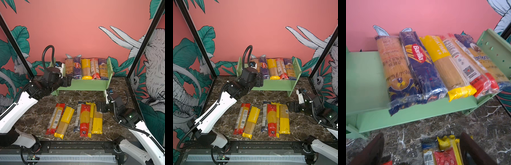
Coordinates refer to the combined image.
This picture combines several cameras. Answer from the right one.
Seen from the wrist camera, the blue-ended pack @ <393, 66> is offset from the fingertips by 6.8 cm to the left.
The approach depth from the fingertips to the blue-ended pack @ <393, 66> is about 17.7 cm.
